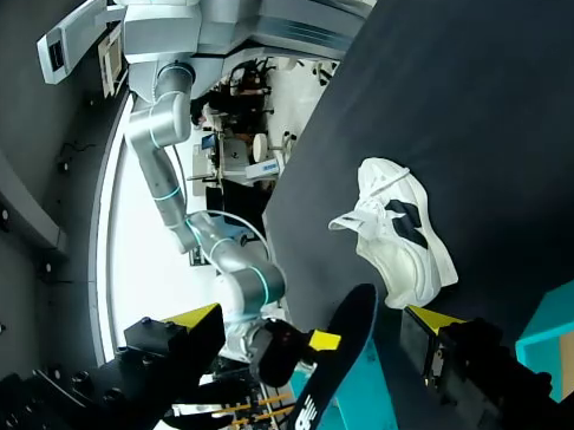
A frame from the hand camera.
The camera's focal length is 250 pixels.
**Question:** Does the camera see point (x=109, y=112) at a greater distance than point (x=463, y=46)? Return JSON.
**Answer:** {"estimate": true}

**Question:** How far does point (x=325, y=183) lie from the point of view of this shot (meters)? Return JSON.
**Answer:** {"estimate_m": 0.70}

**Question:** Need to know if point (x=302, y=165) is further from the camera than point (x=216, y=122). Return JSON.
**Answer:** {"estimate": false}

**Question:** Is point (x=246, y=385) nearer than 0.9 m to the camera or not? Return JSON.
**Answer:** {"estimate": false}

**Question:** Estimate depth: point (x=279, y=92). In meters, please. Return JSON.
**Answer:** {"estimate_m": 3.16}

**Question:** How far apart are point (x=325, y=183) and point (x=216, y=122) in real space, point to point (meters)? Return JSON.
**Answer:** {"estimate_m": 3.29}

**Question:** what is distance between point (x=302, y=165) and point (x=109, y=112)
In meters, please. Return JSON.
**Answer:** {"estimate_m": 4.22}

